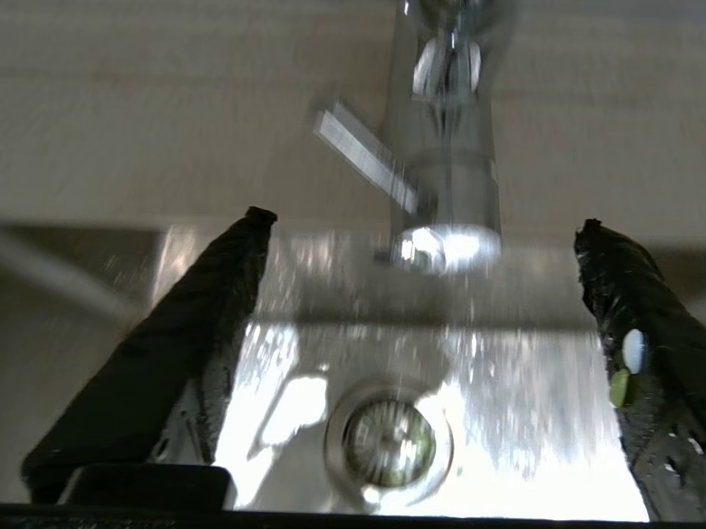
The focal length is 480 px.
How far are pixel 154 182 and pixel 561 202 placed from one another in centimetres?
22.2

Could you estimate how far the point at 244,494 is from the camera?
40.1cm

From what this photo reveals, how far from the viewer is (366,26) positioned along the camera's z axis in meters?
0.25

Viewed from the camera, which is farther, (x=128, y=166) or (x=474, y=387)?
(x=474, y=387)

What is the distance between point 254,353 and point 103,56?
260mm

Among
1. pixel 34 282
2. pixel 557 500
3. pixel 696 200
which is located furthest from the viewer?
pixel 557 500

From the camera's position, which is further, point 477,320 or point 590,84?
point 477,320

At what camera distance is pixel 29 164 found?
264 mm

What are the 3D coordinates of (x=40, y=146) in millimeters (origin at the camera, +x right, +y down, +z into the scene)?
(-169, -64, 267)

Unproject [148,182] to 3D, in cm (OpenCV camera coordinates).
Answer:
(-10.9, -4.4, 26.1)

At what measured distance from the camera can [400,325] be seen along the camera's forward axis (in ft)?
1.43

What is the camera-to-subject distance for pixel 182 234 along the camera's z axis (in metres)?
0.26

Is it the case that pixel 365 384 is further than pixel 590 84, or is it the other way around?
pixel 365 384

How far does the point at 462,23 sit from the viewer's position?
0.16 m

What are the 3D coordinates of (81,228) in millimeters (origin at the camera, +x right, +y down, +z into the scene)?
(-143, -19, 259)

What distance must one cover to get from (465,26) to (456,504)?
379 millimetres

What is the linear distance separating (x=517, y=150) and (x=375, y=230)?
93 mm

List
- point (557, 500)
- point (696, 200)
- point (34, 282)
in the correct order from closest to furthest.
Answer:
point (696, 200) < point (34, 282) < point (557, 500)

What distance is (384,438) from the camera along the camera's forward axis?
1.371ft

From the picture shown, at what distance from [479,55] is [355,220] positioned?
107mm

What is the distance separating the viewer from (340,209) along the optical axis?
0.26m

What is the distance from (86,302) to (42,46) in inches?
6.92

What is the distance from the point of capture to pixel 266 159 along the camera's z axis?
0.865ft
